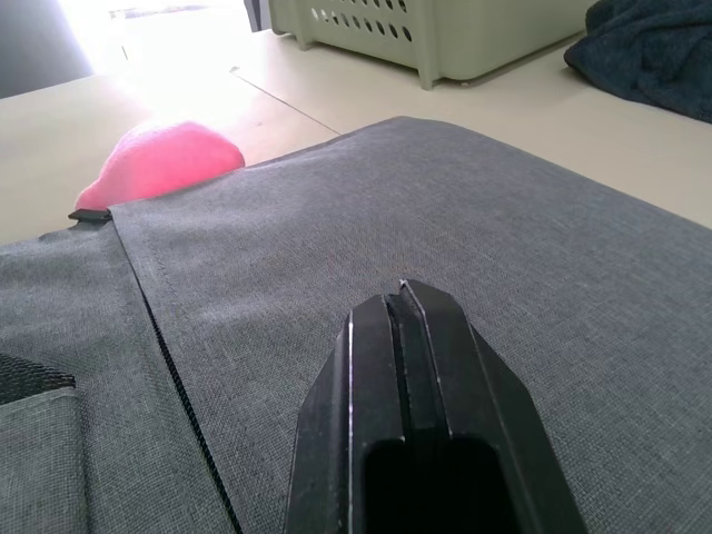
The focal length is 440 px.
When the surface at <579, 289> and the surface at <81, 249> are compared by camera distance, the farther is the surface at <81, 249>.
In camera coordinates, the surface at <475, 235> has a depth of 15.4 cm.
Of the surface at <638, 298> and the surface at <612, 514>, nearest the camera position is the surface at <612, 514>.
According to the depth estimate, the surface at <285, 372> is 10.4 cm from the camera.
